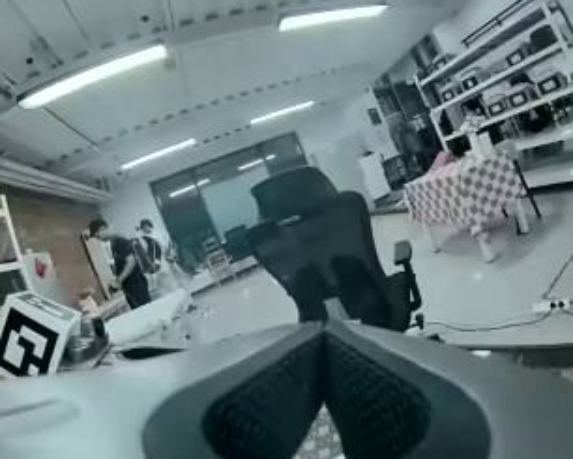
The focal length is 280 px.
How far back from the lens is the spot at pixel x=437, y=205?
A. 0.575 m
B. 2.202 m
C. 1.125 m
B. 2.202 m
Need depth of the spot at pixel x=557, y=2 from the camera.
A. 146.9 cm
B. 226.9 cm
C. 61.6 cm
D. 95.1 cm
A. 146.9 cm
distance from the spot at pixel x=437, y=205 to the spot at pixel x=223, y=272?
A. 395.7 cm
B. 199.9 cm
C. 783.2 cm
A. 395.7 cm
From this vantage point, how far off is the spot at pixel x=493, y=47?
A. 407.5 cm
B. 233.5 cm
B. 233.5 cm
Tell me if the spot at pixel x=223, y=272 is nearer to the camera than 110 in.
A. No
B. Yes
A. No
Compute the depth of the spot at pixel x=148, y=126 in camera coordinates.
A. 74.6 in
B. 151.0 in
B. 151.0 in
